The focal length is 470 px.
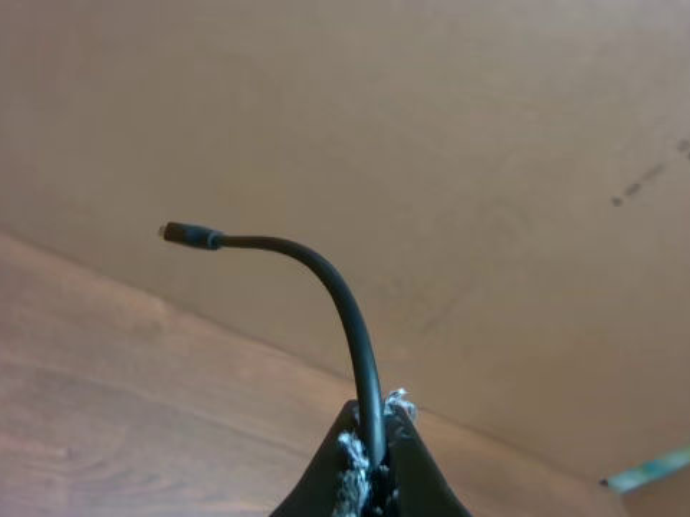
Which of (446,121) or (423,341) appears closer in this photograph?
(446,121)

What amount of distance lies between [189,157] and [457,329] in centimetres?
48.2

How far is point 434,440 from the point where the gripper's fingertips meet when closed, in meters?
0.841

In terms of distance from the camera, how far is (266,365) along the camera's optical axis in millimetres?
768

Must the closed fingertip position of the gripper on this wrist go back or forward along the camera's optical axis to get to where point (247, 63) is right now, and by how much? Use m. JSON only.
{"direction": "forward", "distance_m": 0.422}

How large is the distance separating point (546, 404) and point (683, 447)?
0.380m

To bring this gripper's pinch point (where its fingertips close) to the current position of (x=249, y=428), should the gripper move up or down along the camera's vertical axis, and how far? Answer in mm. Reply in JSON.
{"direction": "down", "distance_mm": 209}

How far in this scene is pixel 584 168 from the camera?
57.1cm

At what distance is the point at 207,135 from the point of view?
57.3 centimetres

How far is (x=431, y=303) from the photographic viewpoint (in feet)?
2.396

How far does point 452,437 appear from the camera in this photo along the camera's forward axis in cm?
88.9

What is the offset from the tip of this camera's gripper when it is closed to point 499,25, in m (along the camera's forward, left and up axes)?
(0.379, -0.155, 0.277)

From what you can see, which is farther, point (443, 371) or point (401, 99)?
point (443, 371)

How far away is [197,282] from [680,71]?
2.240 feet

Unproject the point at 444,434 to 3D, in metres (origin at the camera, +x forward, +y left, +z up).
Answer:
(0.885, -0.193, -0.339)

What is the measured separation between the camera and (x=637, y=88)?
0.504m

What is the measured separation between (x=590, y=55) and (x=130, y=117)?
1.724ft

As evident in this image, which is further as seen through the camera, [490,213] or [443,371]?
[443,371]

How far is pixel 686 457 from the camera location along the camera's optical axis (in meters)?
0.985

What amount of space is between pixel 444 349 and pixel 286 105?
481 millimetres

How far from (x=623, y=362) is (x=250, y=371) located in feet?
2.106

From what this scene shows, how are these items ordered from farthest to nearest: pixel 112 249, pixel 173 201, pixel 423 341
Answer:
pixel 423 341, pixel 112 249, pixel 173 201

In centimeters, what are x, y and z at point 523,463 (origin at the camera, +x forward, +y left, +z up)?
(95.3, -37.6, -43.1)

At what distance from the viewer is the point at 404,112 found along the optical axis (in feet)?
1.775

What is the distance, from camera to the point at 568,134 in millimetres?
544

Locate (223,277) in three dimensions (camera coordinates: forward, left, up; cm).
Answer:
(71.5, 18.0, -2.9)

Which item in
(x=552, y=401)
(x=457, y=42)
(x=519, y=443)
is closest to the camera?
(x=457, y=42)
